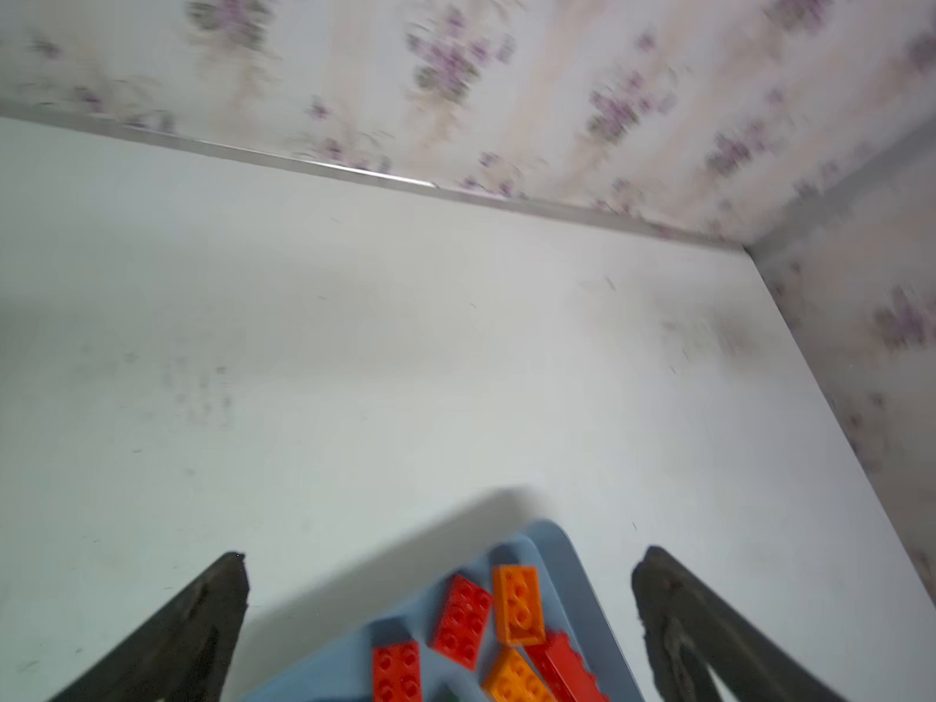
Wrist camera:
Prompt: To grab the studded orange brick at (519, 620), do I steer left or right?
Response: right

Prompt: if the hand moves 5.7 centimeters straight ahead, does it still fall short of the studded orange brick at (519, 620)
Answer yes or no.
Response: yes

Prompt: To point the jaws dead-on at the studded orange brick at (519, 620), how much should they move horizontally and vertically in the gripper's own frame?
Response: right by 5.8 centimeters, down by 23.0 centimeters

